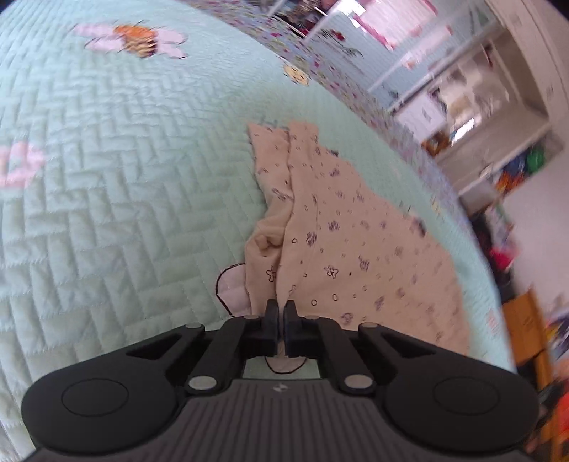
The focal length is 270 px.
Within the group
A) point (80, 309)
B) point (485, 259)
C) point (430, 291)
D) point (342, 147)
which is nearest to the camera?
point (80, 309)

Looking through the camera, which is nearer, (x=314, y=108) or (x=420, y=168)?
(x=314, y=108)

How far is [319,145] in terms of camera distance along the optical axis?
31.4 cm

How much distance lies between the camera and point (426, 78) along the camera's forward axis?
1.688m

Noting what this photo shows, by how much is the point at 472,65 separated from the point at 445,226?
251.2 centimetres

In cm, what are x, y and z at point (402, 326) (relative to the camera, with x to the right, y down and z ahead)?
(11.9, 8.1, 22.6)

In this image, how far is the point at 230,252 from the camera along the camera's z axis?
6.43 inches

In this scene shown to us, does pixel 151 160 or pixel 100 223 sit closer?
pixel 100 223

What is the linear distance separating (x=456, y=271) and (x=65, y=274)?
65.6cm

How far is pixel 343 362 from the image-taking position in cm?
6.8

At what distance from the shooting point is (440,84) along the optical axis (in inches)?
68.79

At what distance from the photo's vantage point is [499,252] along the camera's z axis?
5.062 ft

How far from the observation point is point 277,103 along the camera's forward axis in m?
0.328

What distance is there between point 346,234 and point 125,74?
25.8cm

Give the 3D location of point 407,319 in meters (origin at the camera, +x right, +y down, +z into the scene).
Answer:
(0.128, 0.078, 0.236)

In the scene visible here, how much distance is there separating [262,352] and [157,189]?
0.117 meters

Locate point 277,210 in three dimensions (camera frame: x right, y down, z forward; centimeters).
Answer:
(-0.1, -2.4, 20.3)

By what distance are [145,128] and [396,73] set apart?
2307 mm

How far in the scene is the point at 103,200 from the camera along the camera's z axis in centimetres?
12.3

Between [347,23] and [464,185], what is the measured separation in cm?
194.1

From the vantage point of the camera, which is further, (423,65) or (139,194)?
(423,65)

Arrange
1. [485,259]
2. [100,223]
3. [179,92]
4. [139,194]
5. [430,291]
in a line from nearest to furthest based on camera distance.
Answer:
[100,223] < [139,194] < [179,92] < [430,291] < [485,259]

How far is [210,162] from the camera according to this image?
7.56 inches
